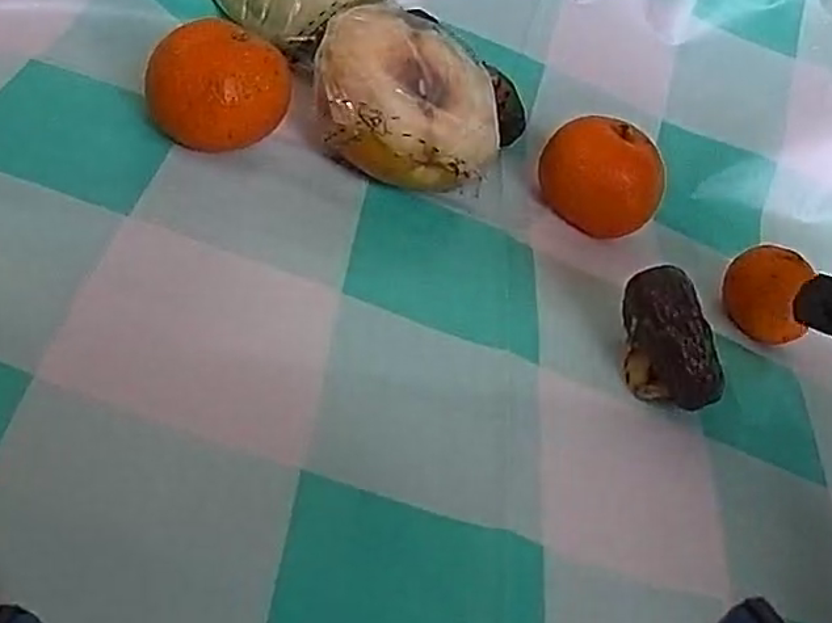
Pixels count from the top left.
<question>After a quarter turn to the left, which edge would the orange at (603,172) be closer to, the bottom or top?</question>
<answer>Top.</answer>
<question>Does dragging the orange at (603,172) rightward take it away from the middle of the image?</question>
<answer>Yes.</answer>
